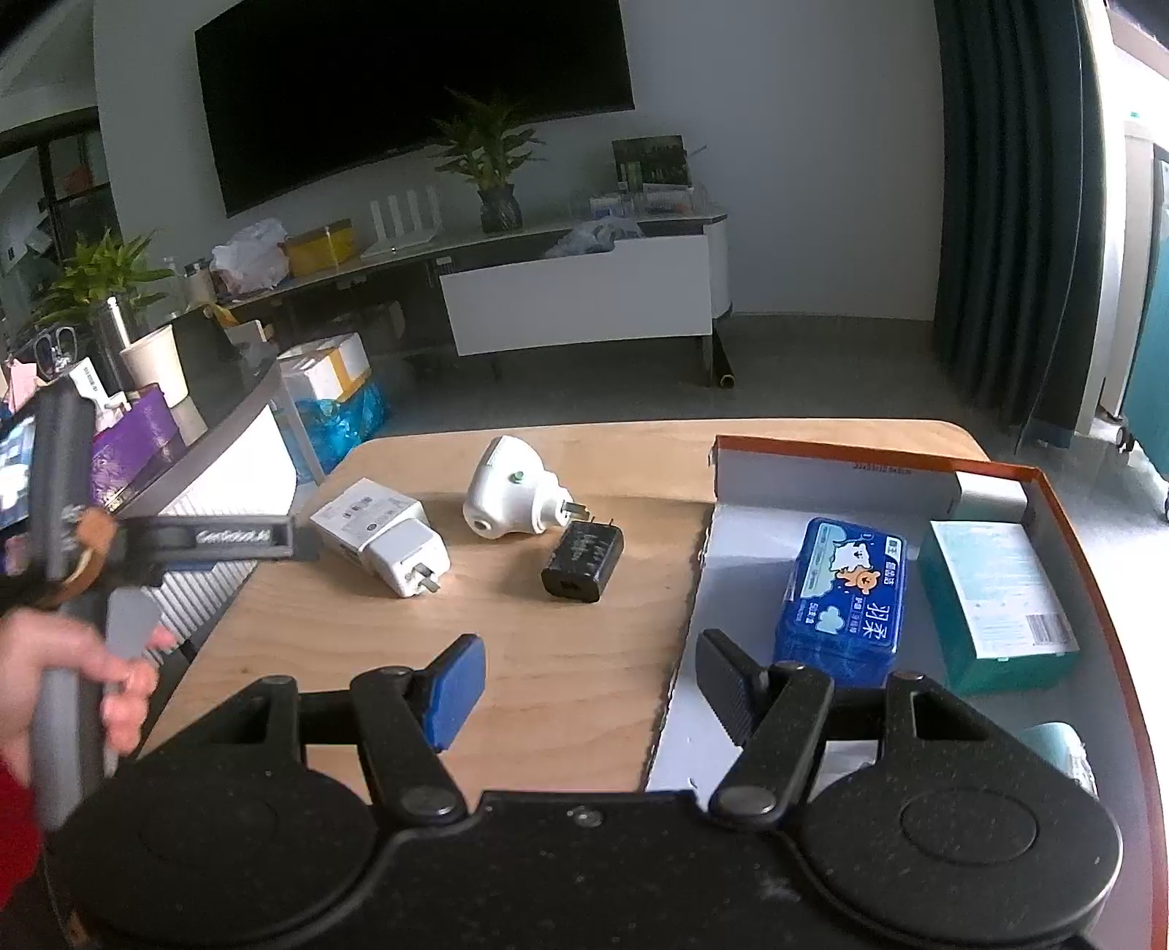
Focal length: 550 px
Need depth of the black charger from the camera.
28.5 cm.

